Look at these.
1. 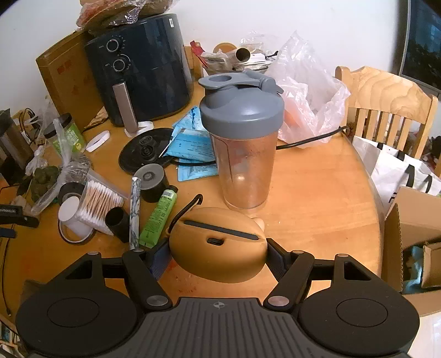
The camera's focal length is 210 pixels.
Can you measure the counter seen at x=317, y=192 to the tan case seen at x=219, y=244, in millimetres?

263 millimeters

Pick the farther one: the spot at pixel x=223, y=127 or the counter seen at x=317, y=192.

the counter seen at x=317, y=192

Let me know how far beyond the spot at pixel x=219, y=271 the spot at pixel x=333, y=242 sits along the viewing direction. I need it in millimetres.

157 millimeters

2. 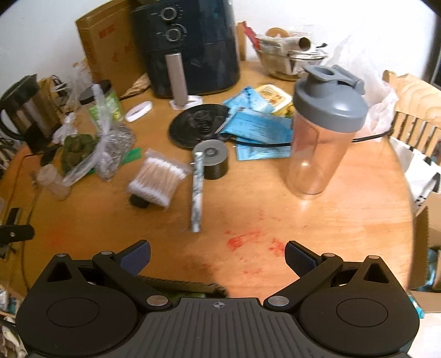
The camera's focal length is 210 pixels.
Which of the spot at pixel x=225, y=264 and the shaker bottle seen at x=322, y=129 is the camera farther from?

the spot at pixel x=225, y=264

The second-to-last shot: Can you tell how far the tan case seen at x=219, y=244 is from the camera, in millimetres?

106 millimeters

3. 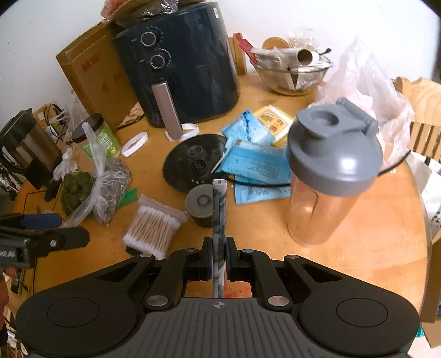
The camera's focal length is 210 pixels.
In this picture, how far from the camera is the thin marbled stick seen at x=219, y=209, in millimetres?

110 millimeters

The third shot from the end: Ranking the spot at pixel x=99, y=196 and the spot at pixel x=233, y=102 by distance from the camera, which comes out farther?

the spot at pixel x=99, y=196

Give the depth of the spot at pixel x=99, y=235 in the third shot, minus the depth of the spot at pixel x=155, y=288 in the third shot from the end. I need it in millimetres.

252 millimeters

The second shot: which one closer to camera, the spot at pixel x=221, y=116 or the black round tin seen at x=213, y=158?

the black round tin seen at x=213, y=158

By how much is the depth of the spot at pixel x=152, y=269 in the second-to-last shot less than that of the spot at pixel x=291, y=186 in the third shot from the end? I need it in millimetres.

77 millimeters

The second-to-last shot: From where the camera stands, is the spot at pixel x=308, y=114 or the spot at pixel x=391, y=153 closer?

the spot at pixel x=308, y=114

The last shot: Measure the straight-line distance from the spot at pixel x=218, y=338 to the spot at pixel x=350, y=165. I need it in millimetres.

130 millimeters

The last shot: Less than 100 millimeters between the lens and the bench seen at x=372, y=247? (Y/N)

N

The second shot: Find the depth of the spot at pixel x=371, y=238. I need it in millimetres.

260 millimeters

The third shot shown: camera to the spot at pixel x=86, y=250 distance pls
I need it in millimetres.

300 millimeters

